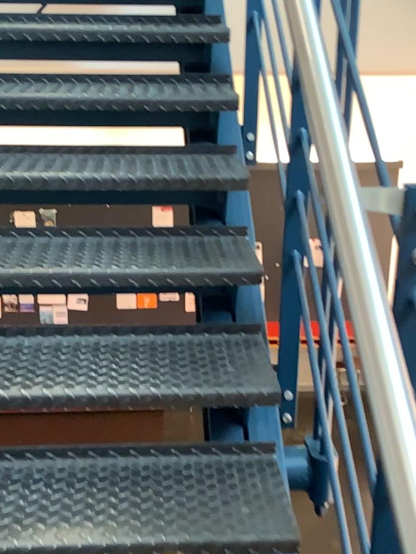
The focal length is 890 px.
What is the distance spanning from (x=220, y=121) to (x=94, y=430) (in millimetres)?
1134

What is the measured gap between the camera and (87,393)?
179 centimetres

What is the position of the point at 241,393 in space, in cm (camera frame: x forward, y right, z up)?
(184, 7, -24)

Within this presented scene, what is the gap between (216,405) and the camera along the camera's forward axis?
189 cm

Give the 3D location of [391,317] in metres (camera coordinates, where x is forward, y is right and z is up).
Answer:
(1.17, 0.24, -0.05)

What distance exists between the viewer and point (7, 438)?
1790 mm

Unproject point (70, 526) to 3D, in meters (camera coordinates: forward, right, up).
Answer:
(1.60, -0.25, -0.46)

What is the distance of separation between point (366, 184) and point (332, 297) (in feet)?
1.18

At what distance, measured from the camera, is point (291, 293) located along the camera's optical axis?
189 centimetres

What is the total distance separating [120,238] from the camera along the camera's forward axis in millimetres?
2193

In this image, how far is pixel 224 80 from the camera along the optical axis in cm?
275

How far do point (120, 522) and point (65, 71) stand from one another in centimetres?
157

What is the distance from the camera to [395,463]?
774mm

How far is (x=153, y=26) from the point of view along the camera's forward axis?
2957mm

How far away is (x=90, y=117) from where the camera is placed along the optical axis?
2.58 m
